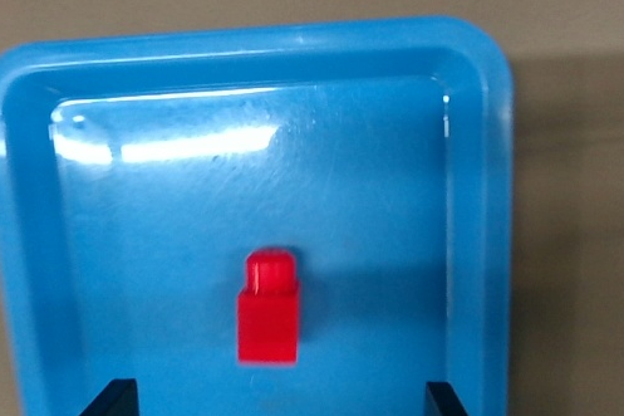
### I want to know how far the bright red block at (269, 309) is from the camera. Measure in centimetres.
Depth: 24.7 centimetres.

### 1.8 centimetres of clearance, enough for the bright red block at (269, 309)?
no

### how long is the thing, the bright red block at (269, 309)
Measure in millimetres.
around 60 millimetres

